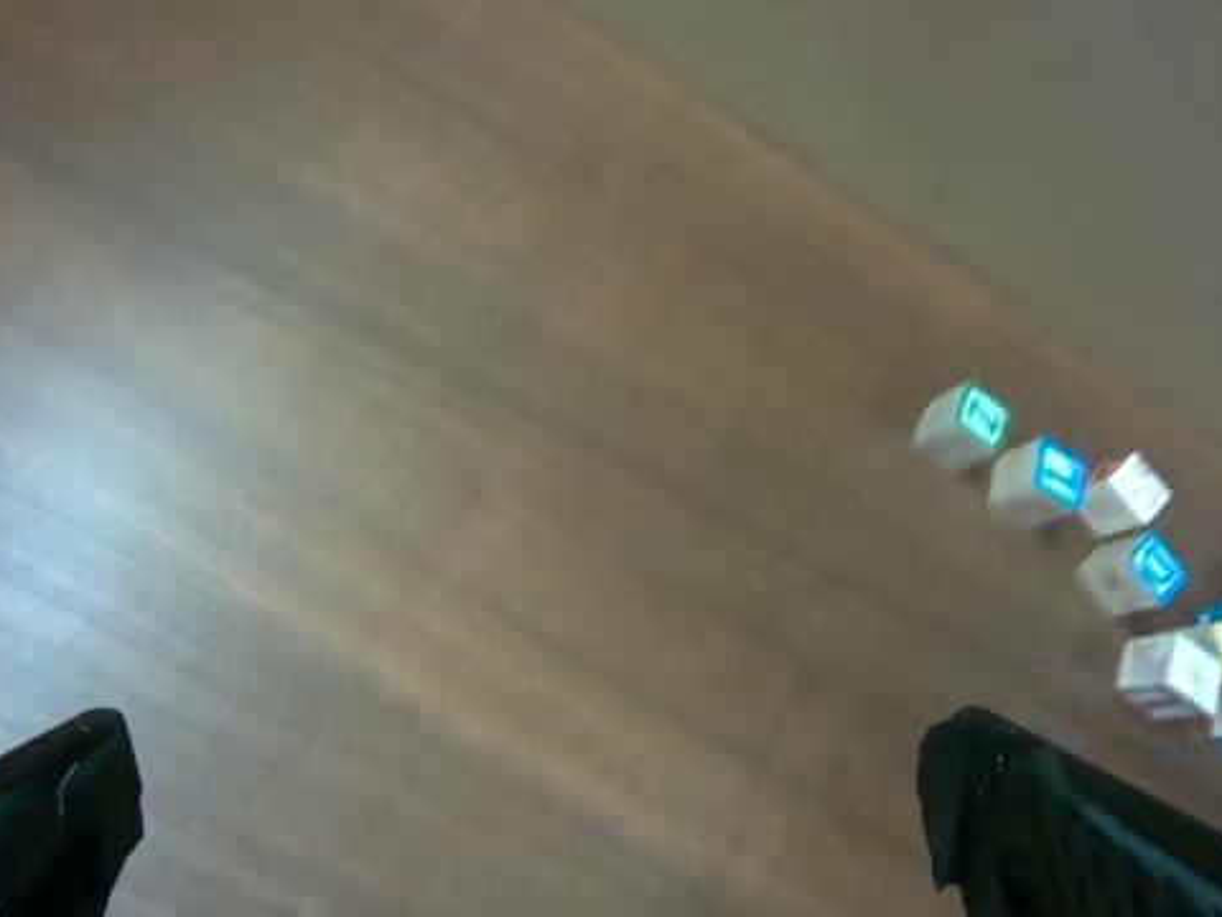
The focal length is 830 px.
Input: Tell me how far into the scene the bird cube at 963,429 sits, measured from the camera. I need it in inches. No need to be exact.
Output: around 17 inches
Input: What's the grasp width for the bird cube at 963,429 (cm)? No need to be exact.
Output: around 4 centimeters
